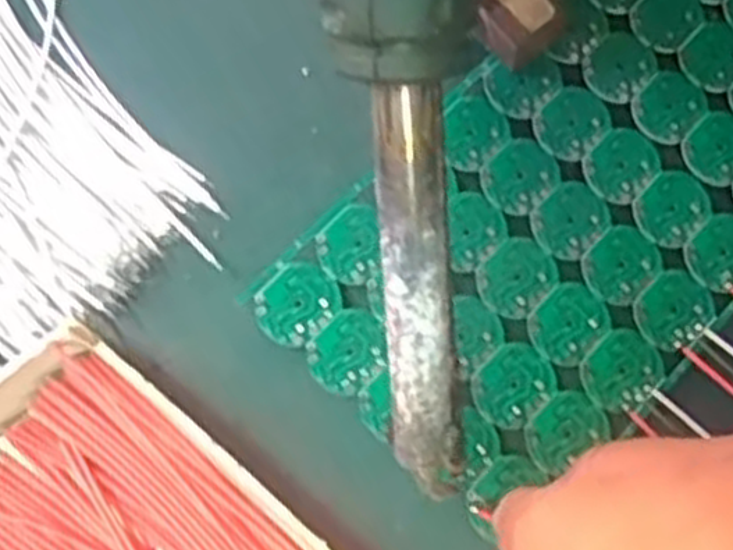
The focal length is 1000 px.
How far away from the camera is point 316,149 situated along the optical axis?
0.285m

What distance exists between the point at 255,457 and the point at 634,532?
108 mm

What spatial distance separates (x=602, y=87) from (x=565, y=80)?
0.036 ft

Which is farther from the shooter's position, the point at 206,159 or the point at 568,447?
the point at 206,159

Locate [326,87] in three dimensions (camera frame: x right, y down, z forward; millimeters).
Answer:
(-11, -54, 289)

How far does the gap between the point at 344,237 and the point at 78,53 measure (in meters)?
0.094

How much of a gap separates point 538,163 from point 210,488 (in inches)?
4.68

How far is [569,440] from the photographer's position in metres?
0.252

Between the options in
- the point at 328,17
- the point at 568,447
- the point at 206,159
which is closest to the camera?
the point at 328,17

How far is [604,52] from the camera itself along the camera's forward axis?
10.97 inches

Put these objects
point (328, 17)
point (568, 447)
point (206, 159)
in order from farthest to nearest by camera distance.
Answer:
point (206, 159) → point (568, 447) → point (328, 17)

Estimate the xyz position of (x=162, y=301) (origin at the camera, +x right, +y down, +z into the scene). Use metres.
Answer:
(-0.052, 0.007, 0.272)

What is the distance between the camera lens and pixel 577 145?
0.273 meters

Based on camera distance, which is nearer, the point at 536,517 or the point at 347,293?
the point at 536,517

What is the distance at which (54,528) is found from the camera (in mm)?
250

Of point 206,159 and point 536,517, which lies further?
point 206,159

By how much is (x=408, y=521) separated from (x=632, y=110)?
0.418 feet

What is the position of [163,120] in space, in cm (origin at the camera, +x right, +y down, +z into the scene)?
(-5.6, -4.3, 28.9)

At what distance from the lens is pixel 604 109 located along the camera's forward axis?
0.902 feet

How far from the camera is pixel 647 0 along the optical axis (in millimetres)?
282

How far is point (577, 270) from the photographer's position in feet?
0.864

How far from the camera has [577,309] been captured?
26.0 centimetres

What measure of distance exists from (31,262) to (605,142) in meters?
0.153
